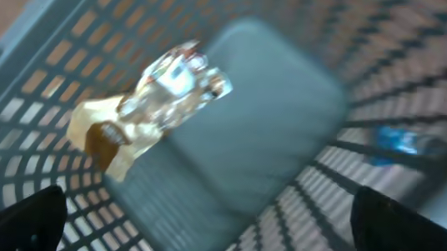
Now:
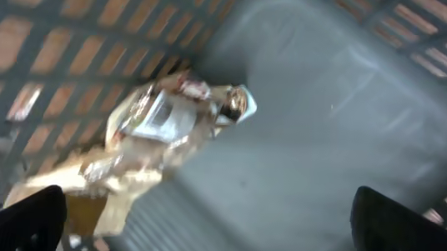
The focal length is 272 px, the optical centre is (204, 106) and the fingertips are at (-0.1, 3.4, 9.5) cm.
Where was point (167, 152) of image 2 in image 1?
[170, 110]
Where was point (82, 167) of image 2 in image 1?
[122, 100]
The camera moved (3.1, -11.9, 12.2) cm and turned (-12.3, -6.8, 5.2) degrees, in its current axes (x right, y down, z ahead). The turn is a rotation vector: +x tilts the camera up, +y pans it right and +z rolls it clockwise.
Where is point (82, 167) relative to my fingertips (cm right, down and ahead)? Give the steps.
Same point in image 1: (122, 100)
Lens distortion: small
Corrected for the turn = (122, 100) rotated by (12.3, 6.8, -5.2) degrees = (152, 48)
Disparity in y = 48 - 167 = -119 px
Pixels from centre = 48 - 106 = -58 px
Depth = (focal length × move down - pixels from centre × move ahead) / disparity = (272 × (-11.9) - (-58) × 12.2) / (-119) = (-3236.8 - (-707.6)) / (-119) = -2529.2 / (-119) = 21.3 cm
Right of the camera = (x - centre x) × depth / focal length = (82 - 204) × 21.3 / 272 = -9.6 cm
Down from the camera = (y - centre y) × depth / focal length = (167 - 106) × 21.3 / 272 = 4.8 cm
From the fingertips = (right, down, depth) - fingertips = (-9.6, 4.8, 21.3) - (-0.1, 3.4, 9.5) = (-9.5, 1.4, 11.8) cm
If I closed now, would that point be between the fingertips? no
